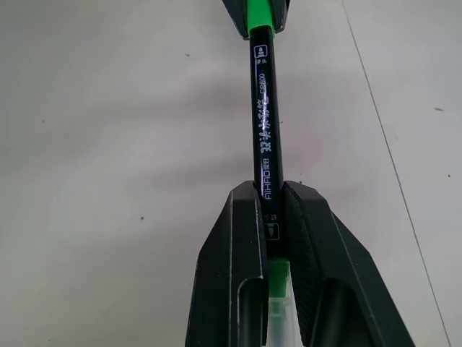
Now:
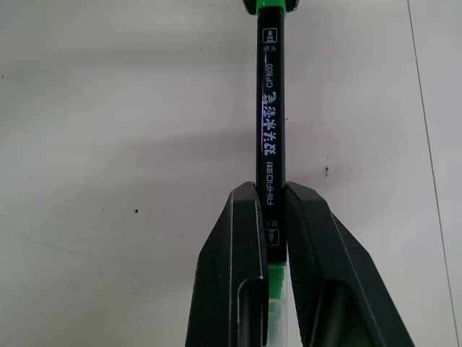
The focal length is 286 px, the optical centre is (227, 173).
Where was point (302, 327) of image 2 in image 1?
on the gripper
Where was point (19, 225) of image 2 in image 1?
[56, 238]
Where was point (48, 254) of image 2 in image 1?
[78, 261]
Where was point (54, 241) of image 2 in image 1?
[83, 251]
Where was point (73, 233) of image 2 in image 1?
[98, 244]
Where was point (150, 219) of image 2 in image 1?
[161, 230]
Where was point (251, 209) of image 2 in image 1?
on the gripper
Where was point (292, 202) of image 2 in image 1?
on the gripper
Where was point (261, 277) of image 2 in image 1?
on the gripper
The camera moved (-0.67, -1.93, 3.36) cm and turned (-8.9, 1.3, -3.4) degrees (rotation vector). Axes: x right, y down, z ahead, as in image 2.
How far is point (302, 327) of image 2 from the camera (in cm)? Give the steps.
Same point in image 1: it moves with the camera, so can't triangulate
Depth ≈ 7.2 cm
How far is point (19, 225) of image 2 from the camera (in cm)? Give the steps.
Same point in image 1: (56, 238)
Lens distortion: small
Corrected for the turn = (56, 238) rotated by (8.9, -1.3, 3.4) degrees = (48, 183)
Parallax in y = 183 − 225 = -42 px
Pixels from centre = 183 − 173 = 10 px
Depth = (focal length × move down − pixels from centre × move ahead) / parallax = (286 × (-1.93) − 10 × 3.36) / (-42) = (-551.98 − 33.6) / (-42) = -585.58 / (-42) = 13.9 cm
